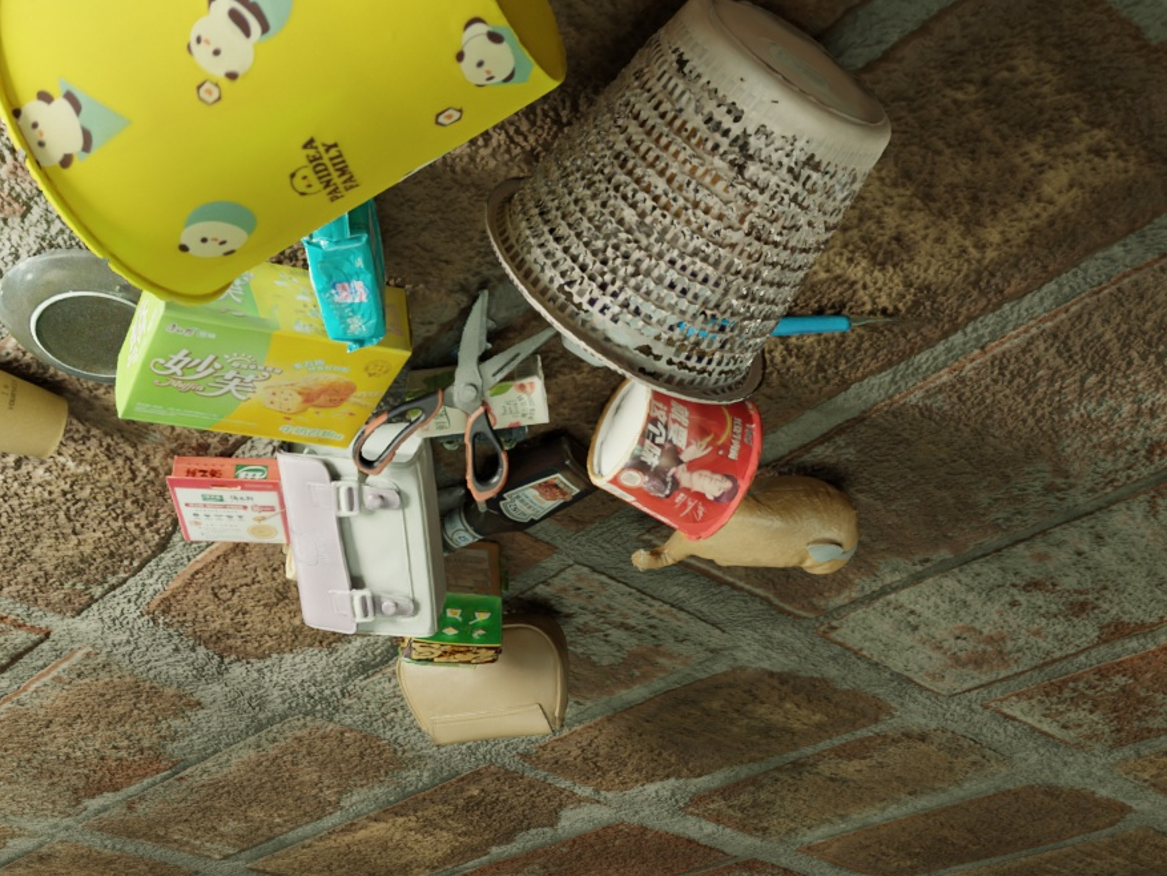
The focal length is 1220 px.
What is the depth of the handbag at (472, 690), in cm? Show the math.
Endpoints: (397, 677), (567, 677)
True span: about 20.5 cm
Span in pixels = 567 - 397 = 170 px
Depth = focal length * true span / span in pixels = 1220 * 20.5 / 170 = 147.1 cm
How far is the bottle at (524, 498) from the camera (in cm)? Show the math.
Endpoints: (442, 530), (585, 451)
True span: about 16.2 cm
Span in pixels = sqrt((585 - 442)^2 + (530 - 451)^2) = 163 px
Depth = focal length * true span / span in pixels = 1220 * 16.2 / 163 = 121.3 cm
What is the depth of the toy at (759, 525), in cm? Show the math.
Endpoints: (634, 552), (852, 556)
True span: about 22.0 cm
Span in pixels = sqrt((852 - 634)^2 + (556 - 552)^2) = 218 px
Depth = focal length * true span / span in pixels = 1220 * 22.0 / 218 = 123.1 cm
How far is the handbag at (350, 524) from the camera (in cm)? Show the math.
Endpoints: (413, 435), (413, 637)
True span: about 19.4 cm
Span in pixels = 637 - 435 = 202 px
Depth = focal length * true span / span in pixels = 1220 * 19.4 / 202 = 117.2 cm
